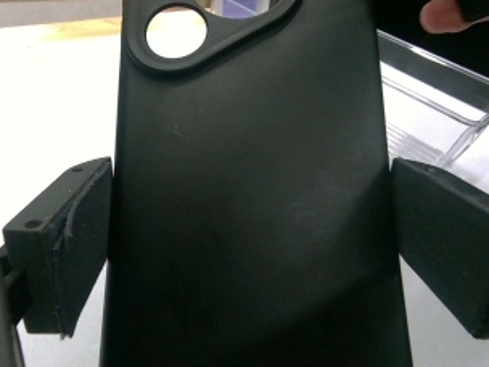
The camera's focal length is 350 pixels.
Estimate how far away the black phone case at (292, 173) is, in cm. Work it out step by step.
Real size ≈ 6.7 cm
Opposite edges: (116, 173), (388, 173)
Apparent size = 388 − 116 = 272 px
Depth = focal length × real size ÷ apparent size = 350 × 6.7 ÷ 272 = 8.6 cm
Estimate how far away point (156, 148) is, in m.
0.088
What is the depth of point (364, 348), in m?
0.078
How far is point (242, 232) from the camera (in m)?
0.082
